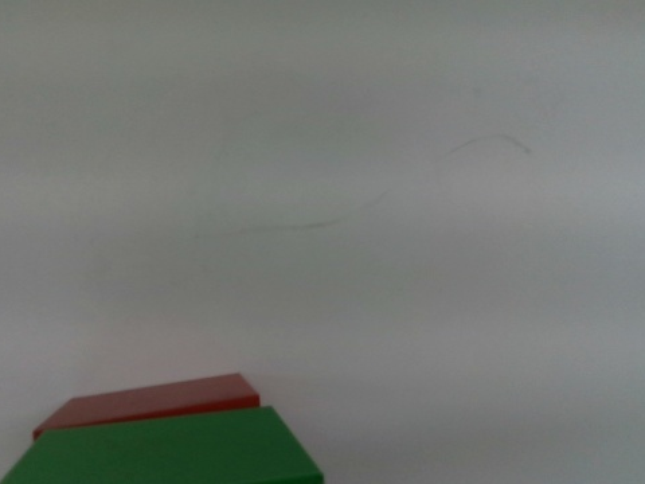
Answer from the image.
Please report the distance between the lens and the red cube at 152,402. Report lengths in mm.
164 mm
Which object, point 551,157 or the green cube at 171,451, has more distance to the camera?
point 551,157
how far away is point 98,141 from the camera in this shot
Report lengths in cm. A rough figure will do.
17 cm
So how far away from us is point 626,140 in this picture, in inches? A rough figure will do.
7 in
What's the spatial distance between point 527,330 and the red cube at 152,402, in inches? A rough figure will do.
4 in
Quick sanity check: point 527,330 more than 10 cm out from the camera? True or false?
true
